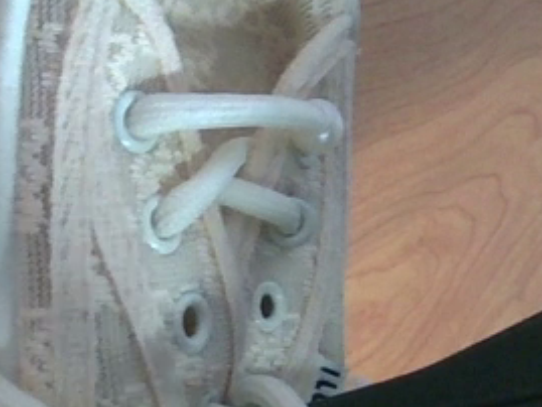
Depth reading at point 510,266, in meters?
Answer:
0.34
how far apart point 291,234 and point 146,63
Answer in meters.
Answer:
0.04
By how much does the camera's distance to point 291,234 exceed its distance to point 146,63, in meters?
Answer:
0.03
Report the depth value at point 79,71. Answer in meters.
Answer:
0.10
